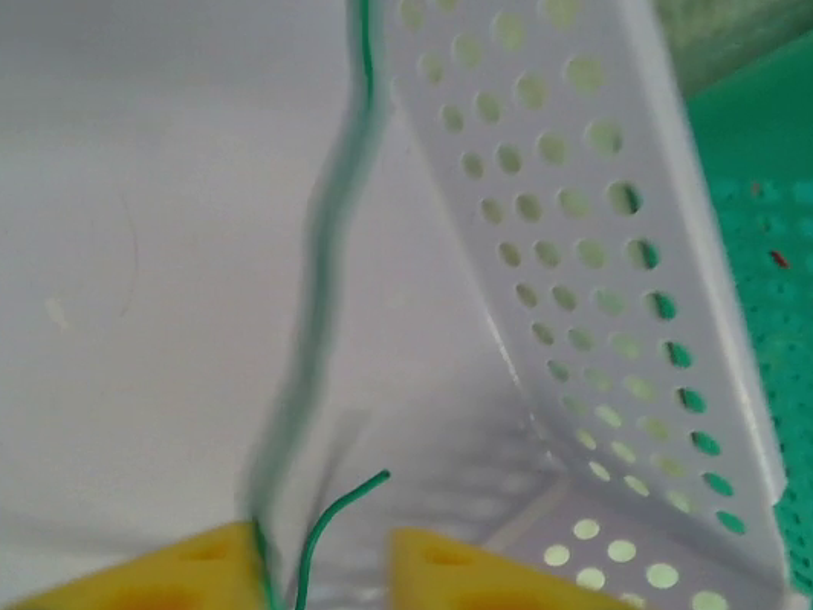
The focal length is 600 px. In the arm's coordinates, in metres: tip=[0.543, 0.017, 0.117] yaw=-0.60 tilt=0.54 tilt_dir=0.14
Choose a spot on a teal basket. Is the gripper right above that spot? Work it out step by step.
Teal basket: at (757, 120)
Going straight down, the gripper lands at: (200, 425)
Error right in the image: about 0.144 m
Error up in the image: about 0.087 m
Image right, in the arm's axes = (cos(yaw), sin(yaw)) = (cos(-0.60), sin(-0.60)) = (0.825, -0.565)
Image up, in the arm's axes = (-sin(yaw), cos(yaw)) = (0.565, 0.825)
Move = error right * image right + error up * image up = 0.144 * (0.825, -0.565) + 0.087 * (0.565, 0.825) = (0.168, -0.010) m
Target = tip + move = (0.543, 0.017) + (0.168, -0.010) = (0.711, 0.007) m
Length of the move = sqrt(0.168^2 + (-0.010)^2) = 0.168 m
Lined up (within 0.02 m)? 0.168 >= 0.02, so no
